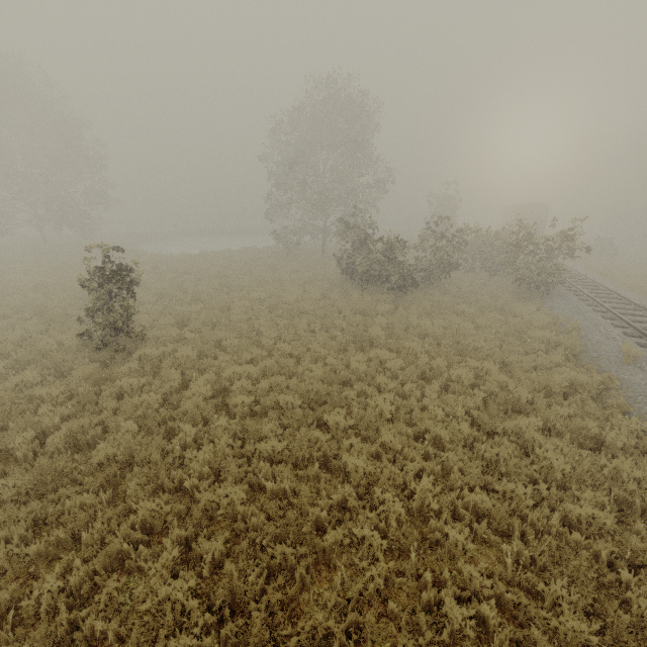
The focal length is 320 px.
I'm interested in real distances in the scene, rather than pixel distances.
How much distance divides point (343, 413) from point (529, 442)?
3.80 meters

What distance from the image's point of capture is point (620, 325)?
12422mm

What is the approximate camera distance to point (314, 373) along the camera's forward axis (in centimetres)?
924

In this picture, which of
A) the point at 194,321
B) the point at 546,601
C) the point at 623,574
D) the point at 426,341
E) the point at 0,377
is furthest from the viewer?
the point at 194,321

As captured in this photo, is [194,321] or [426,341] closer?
[426,341]

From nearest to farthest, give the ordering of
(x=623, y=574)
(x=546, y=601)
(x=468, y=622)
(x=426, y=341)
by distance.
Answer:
(x=468, y=622)
(x=546, y=601)
(x=623, y=574)
(x=426, y=341)

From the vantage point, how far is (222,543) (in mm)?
4617

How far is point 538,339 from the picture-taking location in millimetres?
11992

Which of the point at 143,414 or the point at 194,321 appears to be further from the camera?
the point at 194,321

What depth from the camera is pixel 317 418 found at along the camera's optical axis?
297 inches

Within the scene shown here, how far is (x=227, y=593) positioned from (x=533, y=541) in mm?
4451

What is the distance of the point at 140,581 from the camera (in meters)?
4.41

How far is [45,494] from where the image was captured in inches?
225

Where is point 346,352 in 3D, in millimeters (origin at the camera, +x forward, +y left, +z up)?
(11195, -787, -997)

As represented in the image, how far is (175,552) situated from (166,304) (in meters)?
13.0

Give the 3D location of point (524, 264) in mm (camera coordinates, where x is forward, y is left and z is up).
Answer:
(17625, -10933, 3222)

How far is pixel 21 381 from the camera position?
344 inches

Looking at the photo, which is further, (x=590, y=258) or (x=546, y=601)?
(x=590, y=258)

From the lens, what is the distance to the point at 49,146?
30828 mm

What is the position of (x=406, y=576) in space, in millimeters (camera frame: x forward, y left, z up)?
(4523, -1166, -3541)
